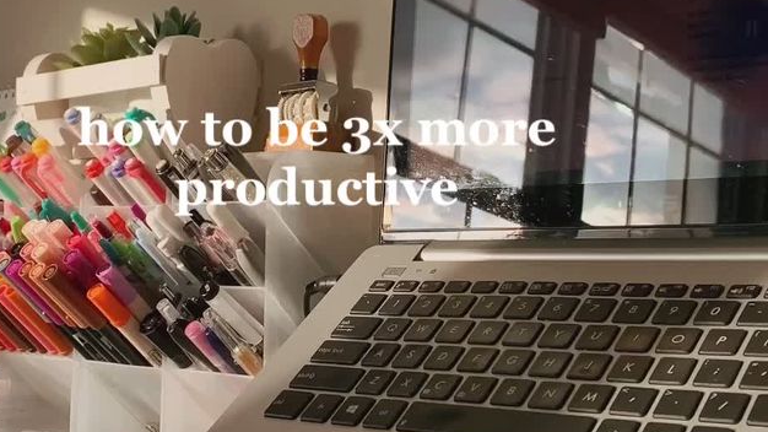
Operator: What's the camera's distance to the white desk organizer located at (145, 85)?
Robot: Estimated at 122.3 cm.
